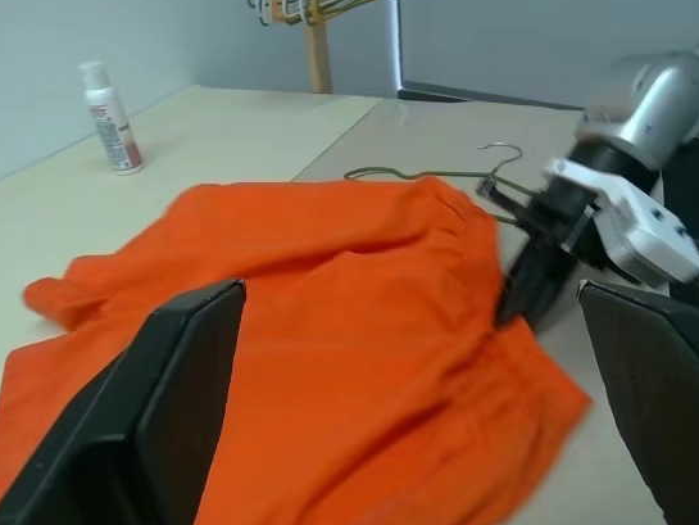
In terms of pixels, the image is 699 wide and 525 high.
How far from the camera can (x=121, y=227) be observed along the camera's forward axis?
523mm

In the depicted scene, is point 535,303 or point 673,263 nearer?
point 673,263

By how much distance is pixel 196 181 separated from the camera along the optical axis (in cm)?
60.1

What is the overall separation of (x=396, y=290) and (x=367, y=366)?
7.1cm

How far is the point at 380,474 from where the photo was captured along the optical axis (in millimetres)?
255

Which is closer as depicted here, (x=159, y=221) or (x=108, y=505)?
(x=108, y=505)

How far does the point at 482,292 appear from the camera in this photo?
35.9 cm

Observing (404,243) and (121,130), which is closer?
(404,243)

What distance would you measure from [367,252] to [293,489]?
0.210 metres

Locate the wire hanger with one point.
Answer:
[435, 173]

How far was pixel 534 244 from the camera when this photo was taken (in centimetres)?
31.9

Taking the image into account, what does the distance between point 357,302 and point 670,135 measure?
0.730 ft

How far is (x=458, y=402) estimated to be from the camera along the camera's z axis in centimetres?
28.6

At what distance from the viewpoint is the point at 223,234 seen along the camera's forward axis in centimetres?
44.7

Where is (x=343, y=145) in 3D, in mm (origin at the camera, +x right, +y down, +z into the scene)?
(-8, -150, 650)

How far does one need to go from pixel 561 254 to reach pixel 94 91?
550mm

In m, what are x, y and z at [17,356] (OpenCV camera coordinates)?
(-0.229, 0.065, 0.348)

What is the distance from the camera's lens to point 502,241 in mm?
431
